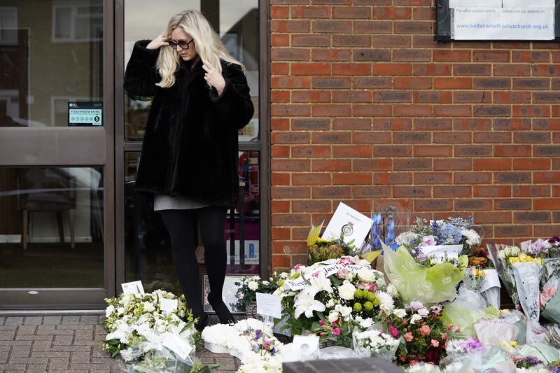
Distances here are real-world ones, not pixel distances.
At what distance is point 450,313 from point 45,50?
4.10 meters

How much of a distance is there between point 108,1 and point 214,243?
2.07 m

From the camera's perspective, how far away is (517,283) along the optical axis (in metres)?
8.95

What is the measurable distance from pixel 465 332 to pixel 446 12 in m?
2.43

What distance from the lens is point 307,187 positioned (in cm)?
1000

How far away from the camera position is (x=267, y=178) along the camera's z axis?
1021 centimetres

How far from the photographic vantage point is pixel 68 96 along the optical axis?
36.0 ft

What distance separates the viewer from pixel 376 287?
8.59m

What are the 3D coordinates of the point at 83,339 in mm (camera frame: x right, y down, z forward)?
(-1153, 900, 9039)

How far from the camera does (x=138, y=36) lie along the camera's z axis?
405 inches

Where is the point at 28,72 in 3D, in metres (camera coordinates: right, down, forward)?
(-1.81, -0.82, 11.09)

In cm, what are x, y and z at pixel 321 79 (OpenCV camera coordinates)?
(27, -70, 999)

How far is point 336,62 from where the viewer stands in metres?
9.99

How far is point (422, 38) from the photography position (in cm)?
1009

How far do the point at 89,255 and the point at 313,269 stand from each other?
251cm

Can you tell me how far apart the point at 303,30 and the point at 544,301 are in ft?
7.91

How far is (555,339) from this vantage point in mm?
8086

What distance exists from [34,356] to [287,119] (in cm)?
251
